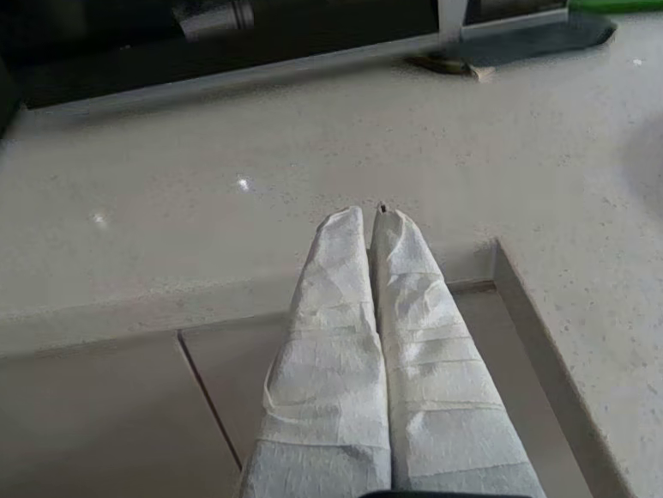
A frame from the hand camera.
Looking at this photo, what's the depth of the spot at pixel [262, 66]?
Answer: The depth is 48.6 centimeters.
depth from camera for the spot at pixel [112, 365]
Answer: Close to 38.0 centimeters.
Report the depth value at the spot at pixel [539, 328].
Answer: It's about 29.8 centimeters away.
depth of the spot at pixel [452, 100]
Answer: 45.5 centimeters from the camera.
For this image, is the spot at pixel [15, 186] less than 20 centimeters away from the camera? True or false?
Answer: false
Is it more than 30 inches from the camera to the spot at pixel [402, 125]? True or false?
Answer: false
